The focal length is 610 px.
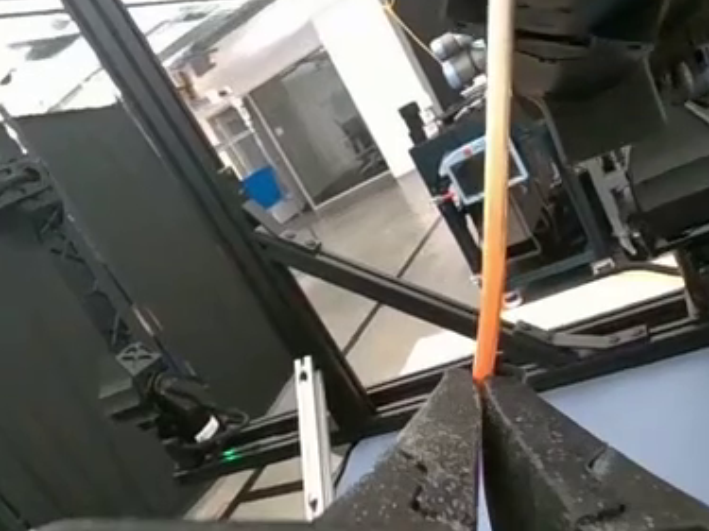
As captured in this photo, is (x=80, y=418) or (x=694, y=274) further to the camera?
(x=80, y=418)

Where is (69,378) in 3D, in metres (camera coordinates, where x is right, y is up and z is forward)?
(-1.067, -0.430, 2.397)

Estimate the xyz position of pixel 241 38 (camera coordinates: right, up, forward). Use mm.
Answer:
(-772, 1570, 4393)

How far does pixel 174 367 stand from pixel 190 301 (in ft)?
7.666

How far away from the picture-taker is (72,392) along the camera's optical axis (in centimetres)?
239.1

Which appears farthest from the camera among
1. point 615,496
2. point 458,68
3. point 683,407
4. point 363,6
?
point 363,6

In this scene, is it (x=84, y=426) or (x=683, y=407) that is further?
(x=84, y=426)

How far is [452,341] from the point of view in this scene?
658mm

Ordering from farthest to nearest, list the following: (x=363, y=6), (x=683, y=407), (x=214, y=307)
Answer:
(x=363, y=6) > (x=214, y=307) > (x=683, y=407)

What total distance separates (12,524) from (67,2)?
213.1cm

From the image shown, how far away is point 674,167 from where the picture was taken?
15.81 inches

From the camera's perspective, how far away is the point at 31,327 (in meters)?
2.352

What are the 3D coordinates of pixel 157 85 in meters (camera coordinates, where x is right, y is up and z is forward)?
(-0.159, 0.146, 0.523)

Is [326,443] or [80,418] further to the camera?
[80,418]

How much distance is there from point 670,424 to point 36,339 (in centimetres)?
240.9

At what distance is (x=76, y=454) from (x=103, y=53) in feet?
7.119

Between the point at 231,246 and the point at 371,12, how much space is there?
4043 millimetres

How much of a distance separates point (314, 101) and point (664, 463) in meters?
4.284

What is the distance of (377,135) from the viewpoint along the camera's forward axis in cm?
442.2

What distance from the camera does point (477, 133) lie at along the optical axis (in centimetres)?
250.7

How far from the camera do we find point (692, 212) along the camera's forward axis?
0.401 meters

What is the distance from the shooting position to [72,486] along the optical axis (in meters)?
2.286

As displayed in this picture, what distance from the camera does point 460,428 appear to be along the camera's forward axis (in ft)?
0.256
